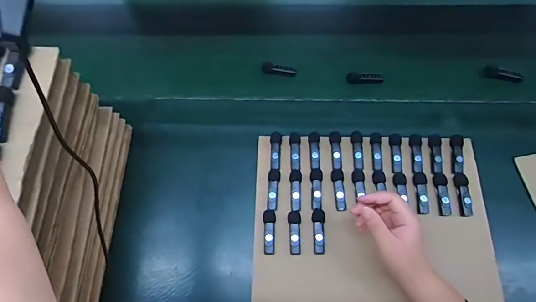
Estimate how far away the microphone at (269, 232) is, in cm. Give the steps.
Opposite edges: (269, 209), (269, 255)
Actual span parallel to the image plane ≈ 6.9 cm
Span in the image = 255 - 209 = 46 px
Focal length ≈ 340 px
Distance from the camera = focal length × actual span / span in the image = 340 × 6.9 / 46 = 51.0 cm
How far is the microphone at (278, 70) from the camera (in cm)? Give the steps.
Opposite edges: (261, 67), (296, 70)
Actual span parallel to the image plane ≈ 6.8 cm
Span in the image = √((296 - 261)² + (70 - 67)²) = 35 px
Distance from the camera = focal length × actual span / span in the image = 340 × 6.8 / 35 = 66.1 cm
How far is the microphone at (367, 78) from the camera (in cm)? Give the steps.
Opposite edges: (346, 78), (383, 78)
Actual span parallel to the image plane ≈ 6.9 cm
Span in the image = 383 - 346 = 37 px
Distance from the camera = focal length × actual span / span in the image = 340 × 6.9 / 37 = 63.4 cm
